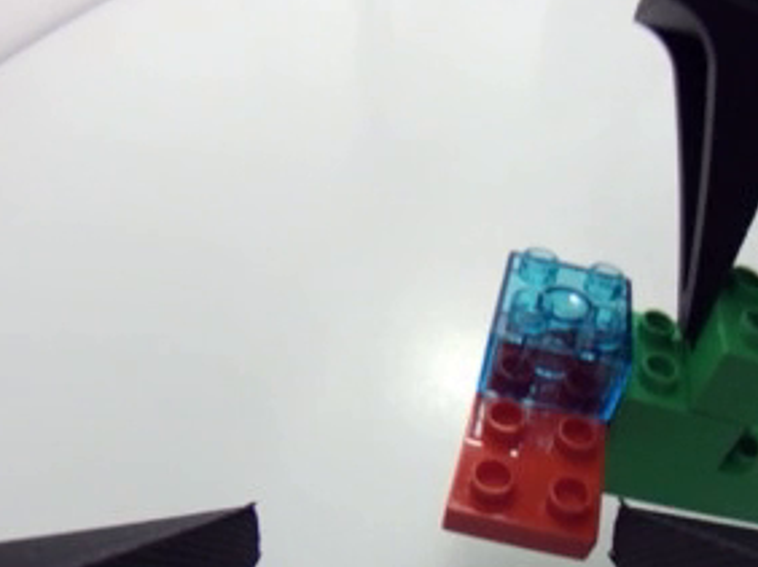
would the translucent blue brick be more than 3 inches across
No
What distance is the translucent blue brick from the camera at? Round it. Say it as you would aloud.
Five inches
